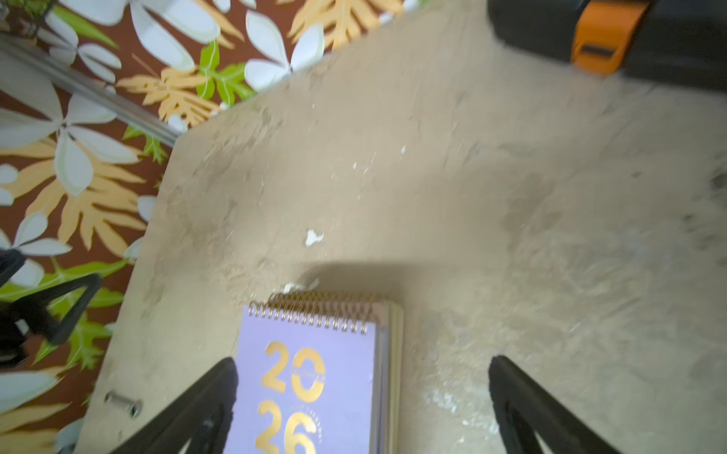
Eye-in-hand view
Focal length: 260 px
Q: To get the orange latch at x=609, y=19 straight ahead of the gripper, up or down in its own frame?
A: It's up.
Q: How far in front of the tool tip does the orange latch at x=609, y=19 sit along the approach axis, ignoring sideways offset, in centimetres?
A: 17.5 centimetres in the pointing direction.
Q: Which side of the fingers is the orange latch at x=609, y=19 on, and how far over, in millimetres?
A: Best guess: 185 millimetres right.
